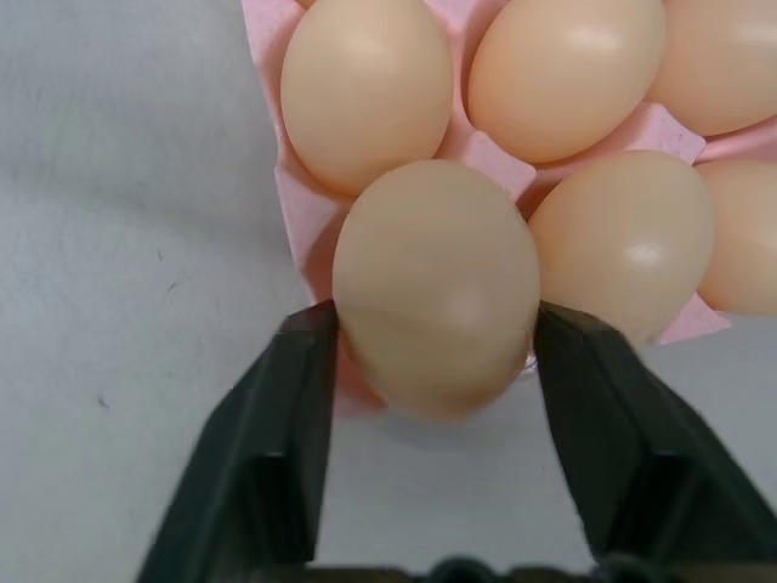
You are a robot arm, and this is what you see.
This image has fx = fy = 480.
Ignore everything else; how wide is the egg seen at 435,286? Roughly is fine. Reply in plain English.
For the egg seen at 435,286, the width is 40 mm.
please estimate depth for the egg seen at 435,286
Roughly is fine. Reply in plain English.
The egg seen at 435,286 appears at a camera distance of 82 mm.
